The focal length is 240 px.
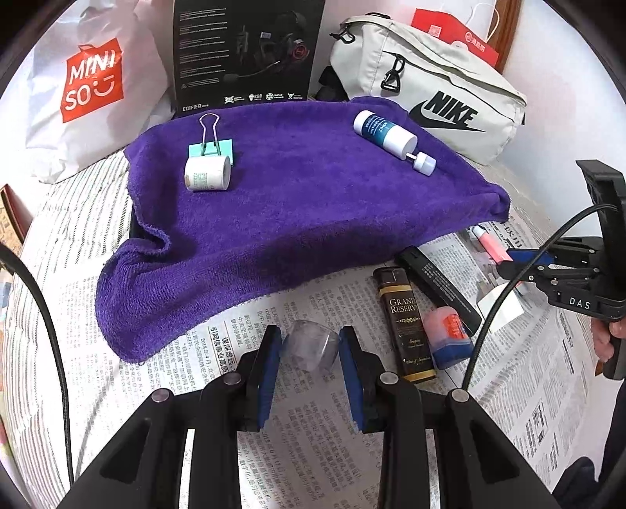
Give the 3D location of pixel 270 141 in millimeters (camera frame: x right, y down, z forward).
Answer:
(-41, -142, 231)

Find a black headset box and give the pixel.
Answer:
(246,51)

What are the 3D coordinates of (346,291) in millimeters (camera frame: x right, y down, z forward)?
(24, 12, 149)

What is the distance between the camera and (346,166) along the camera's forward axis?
0.720 ft

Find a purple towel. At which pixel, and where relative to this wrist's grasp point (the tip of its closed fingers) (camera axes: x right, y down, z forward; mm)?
(294,204), offset (-11, -87, 48)

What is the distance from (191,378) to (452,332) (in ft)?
0.476

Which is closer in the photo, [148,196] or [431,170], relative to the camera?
[148,196]

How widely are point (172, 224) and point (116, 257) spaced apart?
6.4 cm

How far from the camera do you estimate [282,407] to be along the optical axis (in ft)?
0.348

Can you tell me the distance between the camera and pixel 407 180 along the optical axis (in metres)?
0.225

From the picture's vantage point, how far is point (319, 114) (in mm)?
252

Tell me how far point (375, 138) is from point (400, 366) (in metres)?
0.250

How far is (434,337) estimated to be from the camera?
0.117 m

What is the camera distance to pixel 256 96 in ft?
0.956

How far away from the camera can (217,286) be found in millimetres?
112

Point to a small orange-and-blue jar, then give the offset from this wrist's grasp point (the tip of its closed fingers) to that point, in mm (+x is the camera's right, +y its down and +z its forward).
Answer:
(449, 336), offset (78, 1, -17)

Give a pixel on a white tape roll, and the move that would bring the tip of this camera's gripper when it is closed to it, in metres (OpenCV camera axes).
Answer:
(207, 174), offset (-0.075, -0.107, 0.026)

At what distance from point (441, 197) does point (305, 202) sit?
0.495 feet

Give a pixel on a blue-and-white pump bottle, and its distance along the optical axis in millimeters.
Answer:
[385, 135], 234 millimeters

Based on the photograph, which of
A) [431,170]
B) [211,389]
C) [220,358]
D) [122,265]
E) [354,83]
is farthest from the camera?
[354,83]

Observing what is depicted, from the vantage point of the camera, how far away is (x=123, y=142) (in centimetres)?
21.0

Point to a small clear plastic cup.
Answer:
(310, 348)

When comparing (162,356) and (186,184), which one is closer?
(162,356)
